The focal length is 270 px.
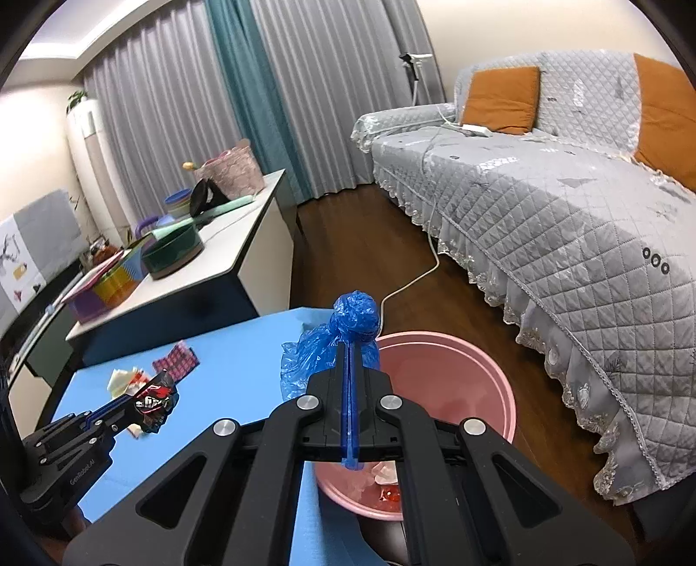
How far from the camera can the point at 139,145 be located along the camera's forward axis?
1.560 meters

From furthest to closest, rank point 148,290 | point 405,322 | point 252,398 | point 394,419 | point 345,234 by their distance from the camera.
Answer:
point 345,234 > point 405,322 > point 148,290 > point 252,398 > point 394,419

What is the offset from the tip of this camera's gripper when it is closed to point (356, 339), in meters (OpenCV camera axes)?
(0.003, -0.010, 0.000)

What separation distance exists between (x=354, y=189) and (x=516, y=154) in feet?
5.614

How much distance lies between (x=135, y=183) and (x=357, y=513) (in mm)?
2712

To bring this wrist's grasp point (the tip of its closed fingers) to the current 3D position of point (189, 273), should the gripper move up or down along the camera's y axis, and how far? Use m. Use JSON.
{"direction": "up", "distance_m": 0.059}

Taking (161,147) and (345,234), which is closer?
(345,234)

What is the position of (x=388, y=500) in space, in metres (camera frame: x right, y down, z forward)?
(0.074, 0.387, 0.365)

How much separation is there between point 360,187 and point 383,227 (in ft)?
3.119

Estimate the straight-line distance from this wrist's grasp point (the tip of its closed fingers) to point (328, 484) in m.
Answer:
0.183

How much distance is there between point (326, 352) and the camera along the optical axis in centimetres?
13.7

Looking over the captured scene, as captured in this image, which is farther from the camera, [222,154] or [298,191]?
[298,191]

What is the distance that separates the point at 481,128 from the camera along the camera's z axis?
0.874 metres

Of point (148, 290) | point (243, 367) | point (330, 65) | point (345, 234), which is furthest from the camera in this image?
point (330, 65)

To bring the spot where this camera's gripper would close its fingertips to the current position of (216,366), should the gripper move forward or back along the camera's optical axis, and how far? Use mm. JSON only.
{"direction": "forward", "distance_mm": 223}

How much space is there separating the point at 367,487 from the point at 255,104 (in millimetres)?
2260

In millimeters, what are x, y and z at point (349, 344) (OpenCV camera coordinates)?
(1, 27, 119)

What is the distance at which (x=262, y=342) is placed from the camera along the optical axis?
0.375 meters

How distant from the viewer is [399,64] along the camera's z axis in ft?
5.305

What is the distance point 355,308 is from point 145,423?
177mm

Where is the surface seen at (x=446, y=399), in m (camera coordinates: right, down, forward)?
(0.158, 0.181, 0.378)

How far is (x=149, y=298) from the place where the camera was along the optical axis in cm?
38.7

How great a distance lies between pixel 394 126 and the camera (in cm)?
143.5

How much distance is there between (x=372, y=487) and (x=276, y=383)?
0.283m

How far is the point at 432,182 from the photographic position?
0.794 m

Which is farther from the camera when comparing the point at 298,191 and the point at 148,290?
the point at 298,191

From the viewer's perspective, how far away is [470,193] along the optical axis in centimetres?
58.4
